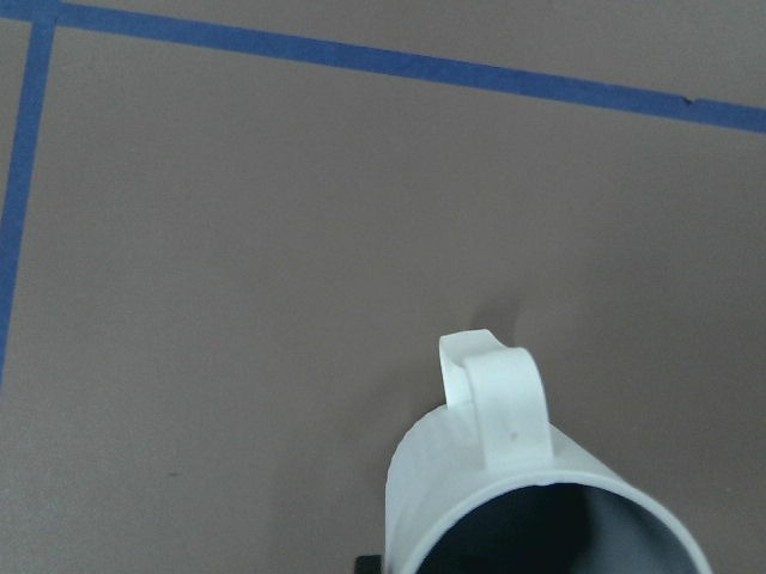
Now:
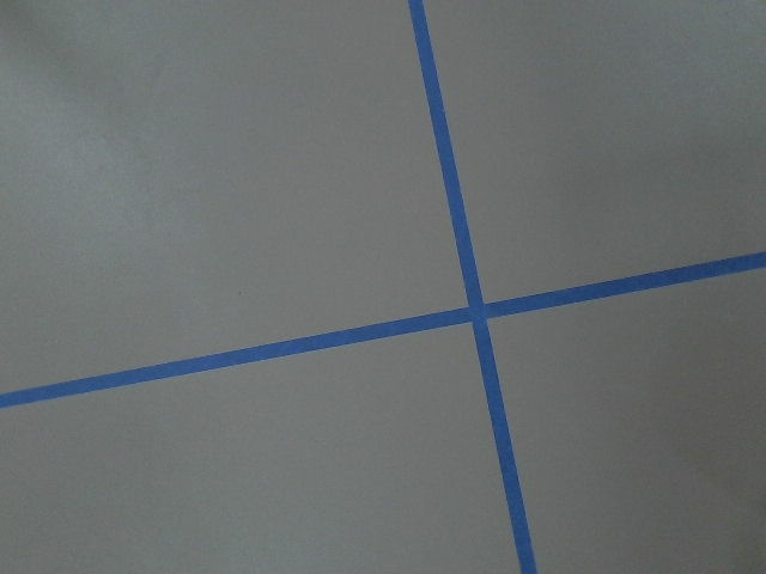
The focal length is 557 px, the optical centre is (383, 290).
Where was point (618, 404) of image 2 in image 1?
[194, 214]
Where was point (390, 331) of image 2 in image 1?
out of view
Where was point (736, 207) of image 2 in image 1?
out of view
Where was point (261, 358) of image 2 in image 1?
out of view
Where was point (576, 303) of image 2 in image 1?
[192, 46]
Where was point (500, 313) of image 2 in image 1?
[76, 24]
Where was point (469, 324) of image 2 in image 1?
[28, 25]
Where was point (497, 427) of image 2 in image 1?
[14, 189]
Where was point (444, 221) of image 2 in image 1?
out of view
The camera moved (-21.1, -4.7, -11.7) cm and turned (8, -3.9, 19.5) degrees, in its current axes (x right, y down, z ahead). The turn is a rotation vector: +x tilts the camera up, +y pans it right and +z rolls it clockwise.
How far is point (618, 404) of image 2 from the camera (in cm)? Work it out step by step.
Same point in image 1: (194, 214)
Lens distortion: small
With the camera's turn undone = (194, 214) rotated by (-8, 3.9, -19.5) degrees = (234, 351)
Disparity in x = 234 − 618 = -384 px
Pixels from centre = 234 − 383 = -149 px
Depth = (focal length × move right − pixels from centre × move ahead) / disparity = (557 × (-21.1) − (-149) × (-11.7)) / (-384) = (-11752.7 − 1743.3) / (-384) = -13496 / (-384) = 35.1 cm
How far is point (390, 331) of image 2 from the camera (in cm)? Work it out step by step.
Same point in image 1: out of view, so can't triangulate
Depth ≈ 37.1 cm
